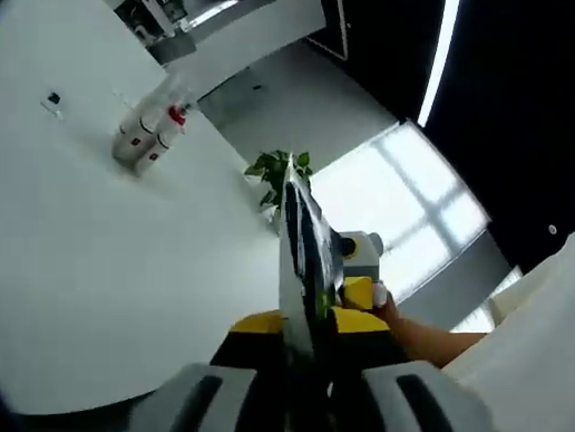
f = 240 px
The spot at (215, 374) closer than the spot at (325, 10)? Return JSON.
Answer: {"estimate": true}
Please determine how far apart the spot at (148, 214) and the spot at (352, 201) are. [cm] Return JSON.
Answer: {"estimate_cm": 244}
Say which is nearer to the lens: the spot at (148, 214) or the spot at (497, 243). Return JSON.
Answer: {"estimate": "spot at (148, 214)"}
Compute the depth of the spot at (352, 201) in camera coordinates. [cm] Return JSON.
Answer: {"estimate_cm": 258}
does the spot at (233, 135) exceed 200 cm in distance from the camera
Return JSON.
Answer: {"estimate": true}
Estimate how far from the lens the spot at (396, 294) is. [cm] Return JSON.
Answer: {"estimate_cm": 223}
